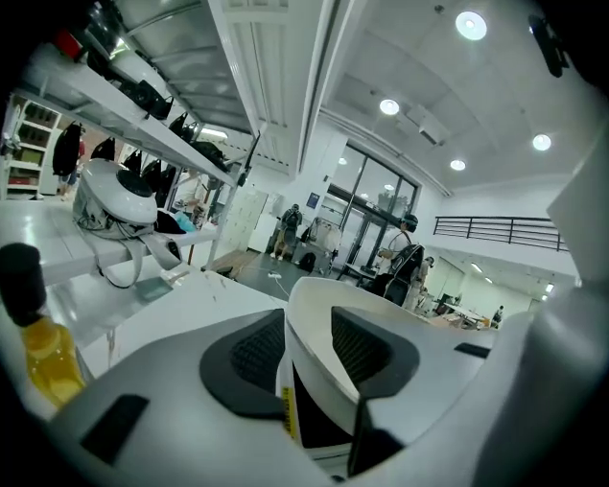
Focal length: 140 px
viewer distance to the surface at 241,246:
3603 millimeters.
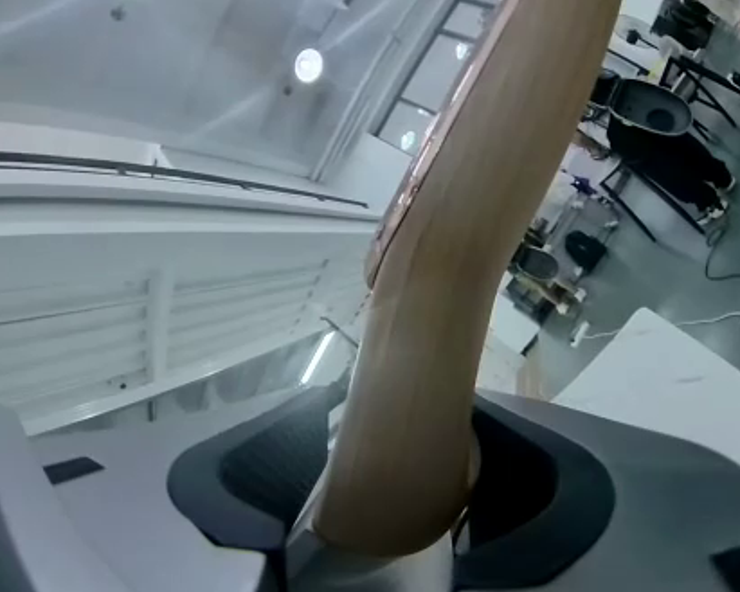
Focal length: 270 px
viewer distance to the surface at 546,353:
2584 millimeters.
